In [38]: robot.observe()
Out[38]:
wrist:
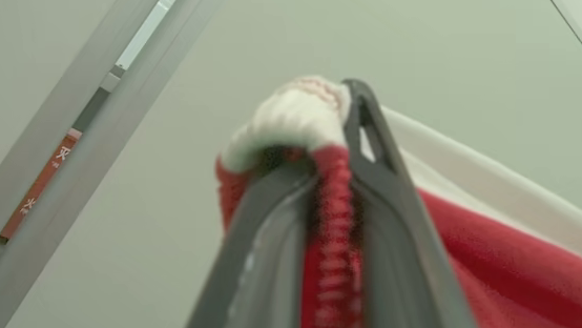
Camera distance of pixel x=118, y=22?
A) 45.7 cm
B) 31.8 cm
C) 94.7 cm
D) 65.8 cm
A)
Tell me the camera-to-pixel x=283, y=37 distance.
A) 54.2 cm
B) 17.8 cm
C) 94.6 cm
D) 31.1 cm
A)
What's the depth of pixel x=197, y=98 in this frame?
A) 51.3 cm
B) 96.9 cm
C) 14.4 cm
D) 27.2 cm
A)
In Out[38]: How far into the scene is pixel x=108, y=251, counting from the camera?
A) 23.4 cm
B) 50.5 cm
B)
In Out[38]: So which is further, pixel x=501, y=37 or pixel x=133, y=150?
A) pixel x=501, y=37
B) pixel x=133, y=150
A)
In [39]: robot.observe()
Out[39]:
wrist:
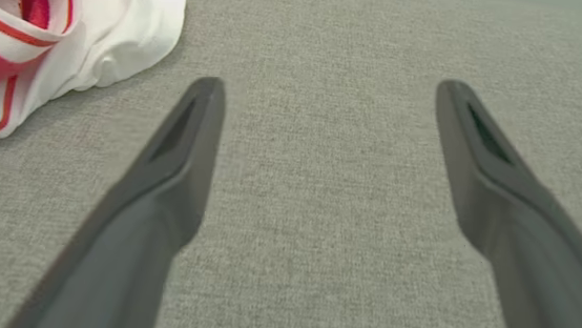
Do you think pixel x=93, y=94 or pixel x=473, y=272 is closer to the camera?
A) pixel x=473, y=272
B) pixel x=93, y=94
A)
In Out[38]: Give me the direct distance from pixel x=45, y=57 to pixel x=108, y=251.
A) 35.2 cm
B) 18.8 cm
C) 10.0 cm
B)
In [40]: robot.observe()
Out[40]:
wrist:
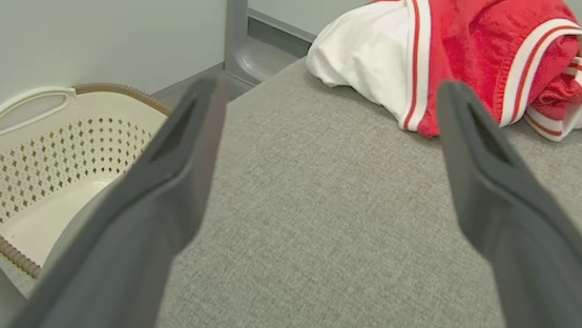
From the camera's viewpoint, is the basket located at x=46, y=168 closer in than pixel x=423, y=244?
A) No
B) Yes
A)
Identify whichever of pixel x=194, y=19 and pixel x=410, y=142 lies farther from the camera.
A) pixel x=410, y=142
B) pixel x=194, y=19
B)
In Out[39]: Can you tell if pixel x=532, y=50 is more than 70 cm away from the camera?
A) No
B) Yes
A)
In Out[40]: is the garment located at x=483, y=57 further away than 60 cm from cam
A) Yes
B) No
B)
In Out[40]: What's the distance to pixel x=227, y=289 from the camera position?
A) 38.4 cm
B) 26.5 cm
B)
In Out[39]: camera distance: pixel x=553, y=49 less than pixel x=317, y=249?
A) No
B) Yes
A)
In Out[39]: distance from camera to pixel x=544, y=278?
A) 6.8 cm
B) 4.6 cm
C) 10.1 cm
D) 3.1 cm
A)
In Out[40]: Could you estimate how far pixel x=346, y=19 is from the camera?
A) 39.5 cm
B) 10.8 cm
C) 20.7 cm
A)
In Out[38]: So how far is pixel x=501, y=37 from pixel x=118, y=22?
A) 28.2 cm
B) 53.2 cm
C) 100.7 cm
B)
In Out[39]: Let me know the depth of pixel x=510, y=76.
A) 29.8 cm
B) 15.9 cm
A)
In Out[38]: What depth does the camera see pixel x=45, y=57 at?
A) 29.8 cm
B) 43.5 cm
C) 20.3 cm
B)
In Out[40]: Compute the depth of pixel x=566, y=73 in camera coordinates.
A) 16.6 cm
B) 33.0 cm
B)
